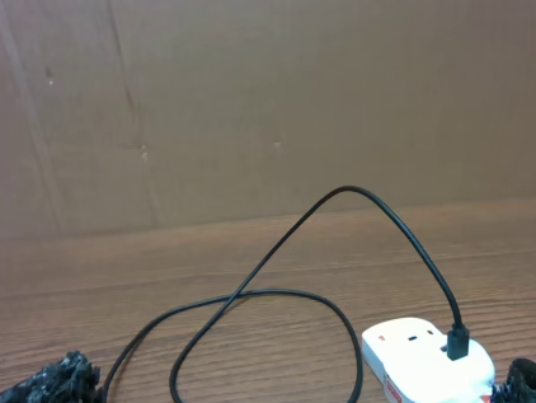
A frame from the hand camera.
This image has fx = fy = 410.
Prompt: The white adapter at (435, 387) closer than 10 centimetres to the fingertips?
(A) No
(B) Yes
Response: A

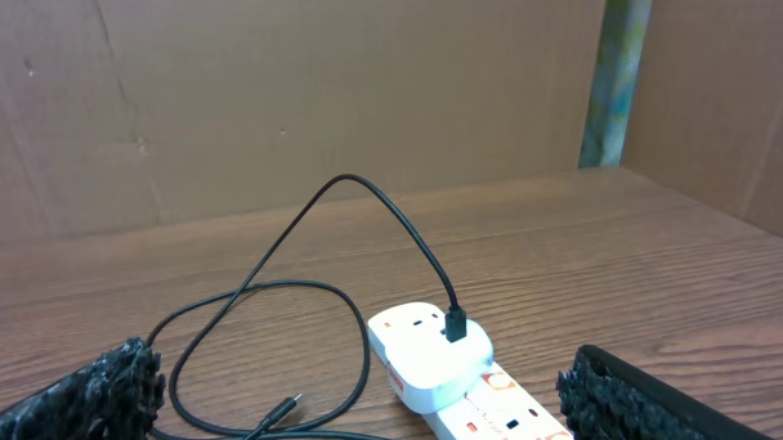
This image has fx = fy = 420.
Prompt: The white adapter at (434, 367) closer than 30 centimetres to the fingertips?
(A) Yes
(B) No
Response: A

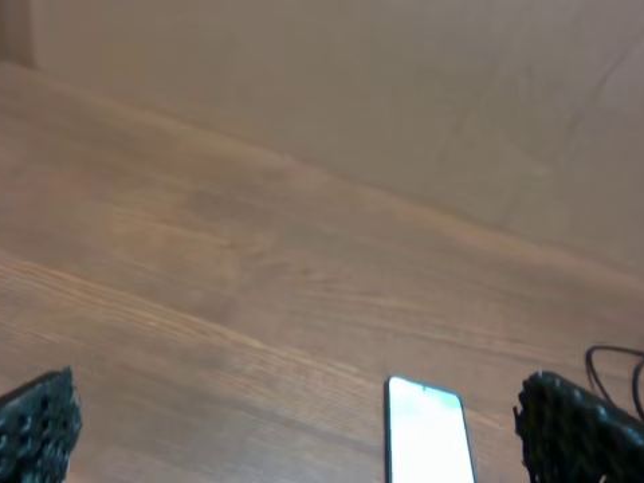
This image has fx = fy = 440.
Prompt: The phone closer than 10 centimetres to the fingertips?
(A) Yes
(B) No
Response: B

